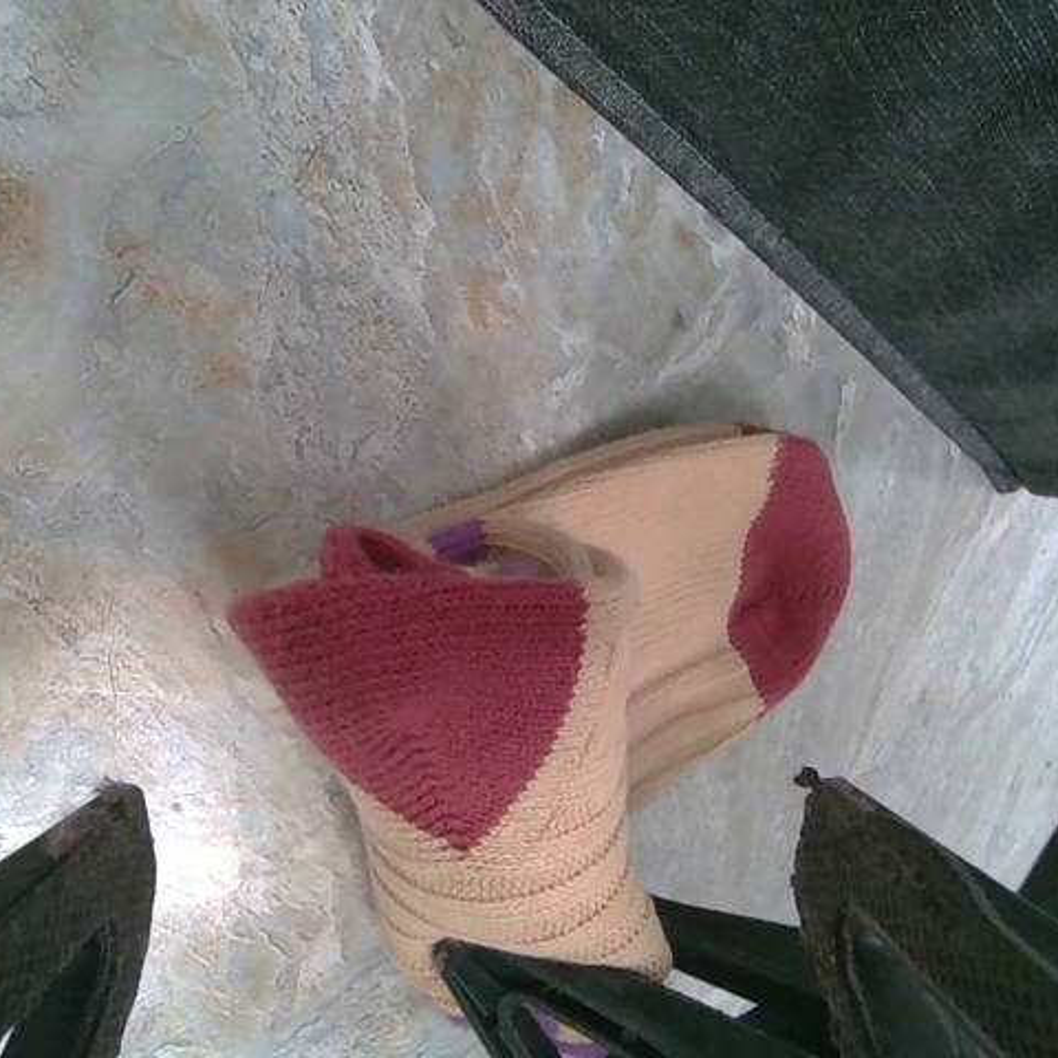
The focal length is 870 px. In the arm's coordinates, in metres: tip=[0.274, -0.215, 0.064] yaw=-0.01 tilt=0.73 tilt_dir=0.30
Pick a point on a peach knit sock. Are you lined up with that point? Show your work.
Peach knit sock: pixel (724, 516)
Spot straight below the gripper: (364, 752)
Gap right in the image ≈ 0.110 m
Gap up in the image ≈ 0.008 m
Image right, in the arm's axes = (cos(yaw), sin(yaw)) = (cos(-0.01), sin(-0.01)) = (1.000, -0.010)
Image up, in the arm's axes = (-sin(yaw), cos(yaw)) = (0.010, 1.000)
Move = gap right × image right + gap up × image up = 0.110 × (1.000, -0.010) + 0.008 × (0.010, 1.000) = (0.110, 0.007) m
New position = tip + move = (0.274, -0.215) + (0.110, 0.007) = (0.384, -0.208) m
Length of the move = √(0.110² + 0.007²) = 0.110 m
Lined up (within 0.02 m)? 0.110 ≥ 0.02, so no
